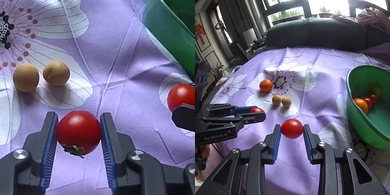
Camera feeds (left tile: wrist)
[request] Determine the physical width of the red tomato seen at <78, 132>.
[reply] About 2.6 cm
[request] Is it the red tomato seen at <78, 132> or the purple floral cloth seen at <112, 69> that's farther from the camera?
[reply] The purple floral cloth
